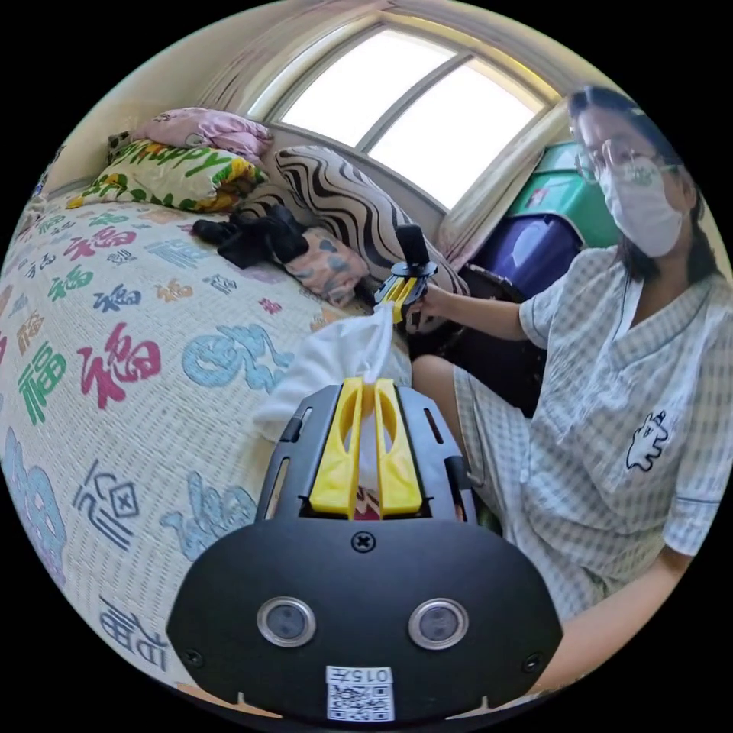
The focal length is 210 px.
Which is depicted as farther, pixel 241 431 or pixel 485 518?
pixel 485 518

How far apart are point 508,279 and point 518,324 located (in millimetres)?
469

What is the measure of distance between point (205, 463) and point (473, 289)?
1.005 metres

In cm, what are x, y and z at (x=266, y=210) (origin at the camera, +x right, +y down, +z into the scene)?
(-50.2, -79.6, 79.0)

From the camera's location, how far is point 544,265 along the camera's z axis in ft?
2.042

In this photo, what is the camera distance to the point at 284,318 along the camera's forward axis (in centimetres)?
44.5

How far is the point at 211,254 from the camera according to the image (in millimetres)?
443

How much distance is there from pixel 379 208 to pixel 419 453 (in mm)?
885

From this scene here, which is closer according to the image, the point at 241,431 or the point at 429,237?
the point at 241,431

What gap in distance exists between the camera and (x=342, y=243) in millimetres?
704

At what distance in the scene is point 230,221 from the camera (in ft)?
1.756

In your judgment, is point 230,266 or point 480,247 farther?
point 480,247

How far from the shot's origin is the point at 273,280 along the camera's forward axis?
0.539m

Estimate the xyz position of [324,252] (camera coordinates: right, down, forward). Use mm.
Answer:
(-149, -402, 634)

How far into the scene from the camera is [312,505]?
0.061 meters

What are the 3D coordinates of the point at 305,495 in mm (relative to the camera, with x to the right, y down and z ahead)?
(-21, 39, 62)

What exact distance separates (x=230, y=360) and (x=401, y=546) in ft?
1.112

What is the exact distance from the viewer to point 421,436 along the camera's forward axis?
84 millimetres

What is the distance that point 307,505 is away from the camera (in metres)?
0.062

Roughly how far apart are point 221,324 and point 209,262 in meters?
0.261

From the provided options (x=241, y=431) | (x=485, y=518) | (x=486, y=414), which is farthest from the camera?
(x=486, y=414)

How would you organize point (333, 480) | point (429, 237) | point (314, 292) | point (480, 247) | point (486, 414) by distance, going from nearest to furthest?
point (333, 480), point (486, 414), point (314, 292), point (480, 247), point (429, 237)

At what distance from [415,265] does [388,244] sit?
32.9 centimetres
